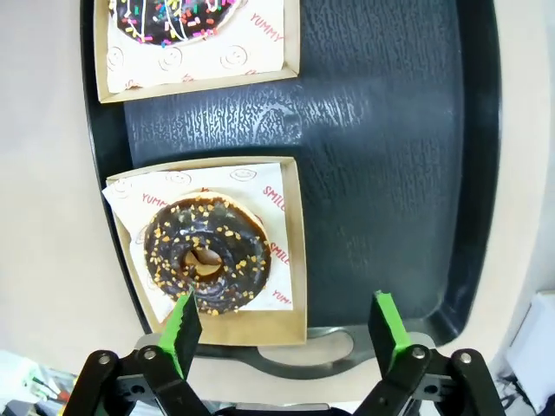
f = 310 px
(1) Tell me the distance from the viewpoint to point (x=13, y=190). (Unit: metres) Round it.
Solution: 0.25m.
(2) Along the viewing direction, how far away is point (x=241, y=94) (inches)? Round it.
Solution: 8in.
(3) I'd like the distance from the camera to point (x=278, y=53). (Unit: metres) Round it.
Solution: 0.18m.
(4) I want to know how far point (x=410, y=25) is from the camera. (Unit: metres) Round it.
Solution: 0.17m.
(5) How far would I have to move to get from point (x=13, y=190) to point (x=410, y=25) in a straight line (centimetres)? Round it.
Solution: 39cm.
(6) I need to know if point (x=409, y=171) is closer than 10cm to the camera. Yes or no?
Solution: No.
